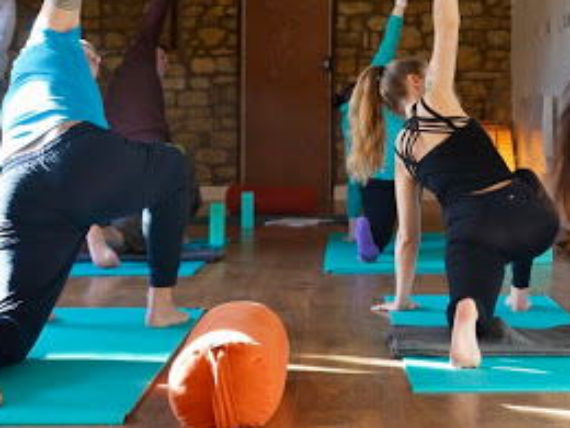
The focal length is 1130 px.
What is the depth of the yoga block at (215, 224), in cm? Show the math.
Opposite edges: (216, 201), (217, 248)
True size ≈ 27.3 cm
Apparent size = √((217 − 216)² + (248 − 201)²) = 47 px
Distance from the camera = focal length × true size ÷ apparent size = 1130 × 27.3 ÷ 47 = 656.4 cm
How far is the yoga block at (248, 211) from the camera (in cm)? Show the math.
Opposite edges: (247, 190), (247, 231)
True size ≈ 28.4 cm
Apparent size = 231 − 190 = 41 px
Distance from the camera = focal length × true size ÷ apparent size = 1130 × 28.4 ÷ 41 = 782.7 cm
